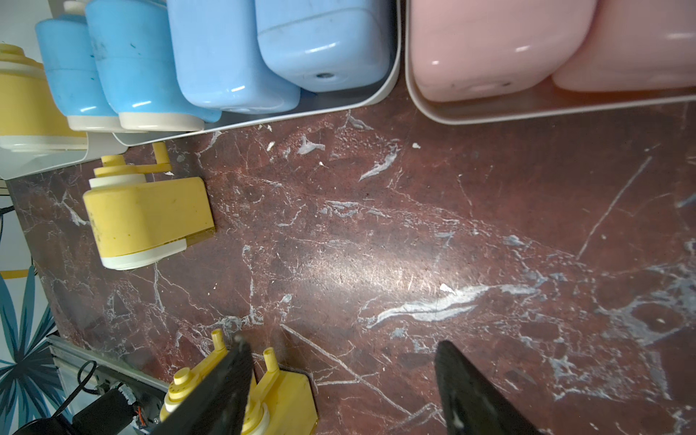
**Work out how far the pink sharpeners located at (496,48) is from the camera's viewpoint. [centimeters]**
Around 7.9cm.

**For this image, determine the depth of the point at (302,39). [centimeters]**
10.1cm from the camera.

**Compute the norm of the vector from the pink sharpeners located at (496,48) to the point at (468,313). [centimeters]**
That's roughly 16.3cm.

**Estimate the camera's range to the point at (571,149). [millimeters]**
Around 140mm.

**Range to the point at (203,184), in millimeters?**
The depth is 254mm.

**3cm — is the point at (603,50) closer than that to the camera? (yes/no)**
No.

